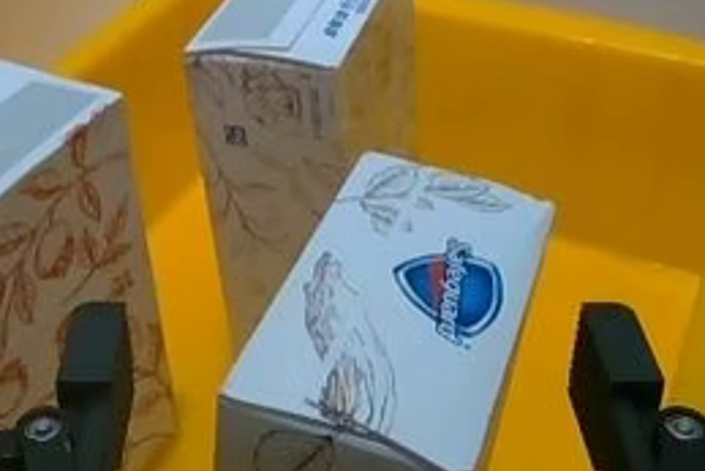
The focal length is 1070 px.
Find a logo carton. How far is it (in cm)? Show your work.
Pixel: (382, 325)
Opposite edges: (244, 343), (495, 415)
Size in the image = √((495 − 244)² + (415 − 343)²) = 261 px
Actual size ≈ 3.5 cm
Distance from the camera = focal length × actual size / size in the image = 1070 × 3.5 / 261 = 14.3 cm
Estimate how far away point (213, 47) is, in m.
0.224
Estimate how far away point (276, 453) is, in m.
0.145
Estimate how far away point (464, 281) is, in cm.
15.9
